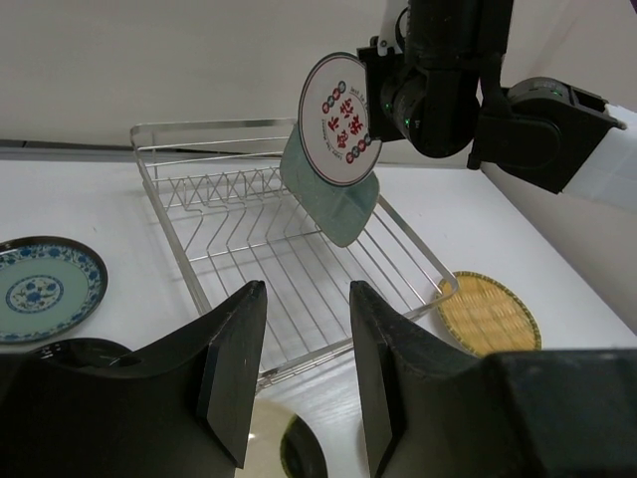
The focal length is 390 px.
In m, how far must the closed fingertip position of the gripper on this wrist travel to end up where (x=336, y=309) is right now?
0.411

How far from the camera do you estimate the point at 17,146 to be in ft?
1.939

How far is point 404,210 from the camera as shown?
30.40 inches

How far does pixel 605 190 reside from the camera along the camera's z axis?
268mm

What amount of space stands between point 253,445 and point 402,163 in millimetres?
703

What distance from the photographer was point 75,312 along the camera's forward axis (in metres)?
0.436

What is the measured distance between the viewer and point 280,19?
601 millimetres

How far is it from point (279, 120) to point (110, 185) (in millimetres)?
285

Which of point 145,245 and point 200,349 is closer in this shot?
point 200,349

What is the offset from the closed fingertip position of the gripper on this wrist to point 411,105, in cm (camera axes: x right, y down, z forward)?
(7.4, -12.2, 14.5)

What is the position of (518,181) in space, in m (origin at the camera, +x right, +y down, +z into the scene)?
(0.486, -0.155, 0.957)

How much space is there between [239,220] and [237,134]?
0.198m

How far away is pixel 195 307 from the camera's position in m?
0.485

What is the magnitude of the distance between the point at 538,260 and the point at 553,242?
0.442 feet

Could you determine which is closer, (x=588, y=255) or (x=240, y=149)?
(x=240, y=149)

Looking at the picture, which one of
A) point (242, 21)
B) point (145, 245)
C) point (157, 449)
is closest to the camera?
point (157, 449)

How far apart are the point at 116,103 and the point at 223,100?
0.166m

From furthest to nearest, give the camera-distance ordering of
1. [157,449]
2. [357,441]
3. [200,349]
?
[357,441] → [200,349] → [157,449]

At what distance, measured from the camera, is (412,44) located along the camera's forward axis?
274 millimetres

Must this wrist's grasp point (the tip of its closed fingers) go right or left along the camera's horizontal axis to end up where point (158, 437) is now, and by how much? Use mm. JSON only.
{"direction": "left", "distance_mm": 19}

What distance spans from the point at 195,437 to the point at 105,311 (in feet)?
1.476

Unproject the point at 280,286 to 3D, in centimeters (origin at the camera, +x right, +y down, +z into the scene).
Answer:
(-5.8, 5.9, 55.3)

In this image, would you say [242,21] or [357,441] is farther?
[242,21]

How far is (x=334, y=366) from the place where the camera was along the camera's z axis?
49.2 centimetres

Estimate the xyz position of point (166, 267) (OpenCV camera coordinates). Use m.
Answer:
(-0.207, 0.030, 0.519)

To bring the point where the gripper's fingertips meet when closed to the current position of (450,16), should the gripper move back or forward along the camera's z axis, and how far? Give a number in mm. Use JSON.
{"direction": "forward", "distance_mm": 103}

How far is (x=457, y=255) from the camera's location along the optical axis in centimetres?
72.0
